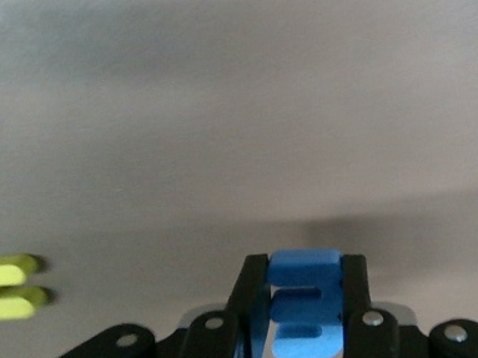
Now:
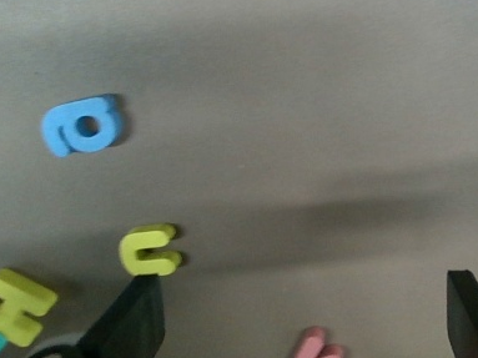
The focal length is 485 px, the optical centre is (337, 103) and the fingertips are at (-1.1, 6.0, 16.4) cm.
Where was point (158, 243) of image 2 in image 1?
[13, 280]
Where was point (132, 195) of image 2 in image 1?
out of view
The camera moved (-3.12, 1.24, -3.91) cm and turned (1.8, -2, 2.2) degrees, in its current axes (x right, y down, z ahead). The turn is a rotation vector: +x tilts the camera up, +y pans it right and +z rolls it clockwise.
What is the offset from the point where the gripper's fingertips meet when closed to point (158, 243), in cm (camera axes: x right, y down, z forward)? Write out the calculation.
Same point in image 1: (13, 280)
Lens distortion: small
Without the rotation = (13, 280) rotated by (-1.8, 2, -2.2) degrees = (40, 305)
Disparity in x = 40 - 158 = -118 px
Pixels from centre = 40 - 337 = -297 px
Depth = (focal length * move right - pixels from centre * move ahead) / disparity = (485 * (-3.12) - (-297) * (-3.91)) / (-118) = (-1513.2 - 1161.27) / (-118) = -2674.47 / (-118) = 22.7 cm
Right of the camera = (x - centre x) * depth / focal length = (158 - 337) * 22.7 / 485 = -8.4 cm
Down from the camera = (y - centre y) * depth / focal length = (243 - 103) * 22.7 / 485 = 6.6 cm
From the fingertips = (right, down, depth) - fingertips = (-8.4, 6.6, 22.7) - (-1.1, 6.0, 16.4) = (-7.3, 0.6, 6.3) cm
Between the fingers? no
